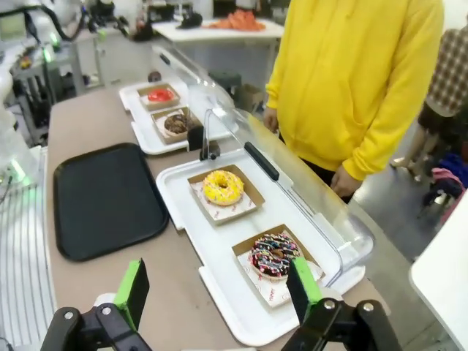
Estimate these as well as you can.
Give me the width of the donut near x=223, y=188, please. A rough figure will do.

9 centimetres

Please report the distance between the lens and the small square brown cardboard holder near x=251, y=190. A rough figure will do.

61 centimetres

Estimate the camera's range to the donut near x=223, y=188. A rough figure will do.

61 centimetres

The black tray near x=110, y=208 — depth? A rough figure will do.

57 centimetres

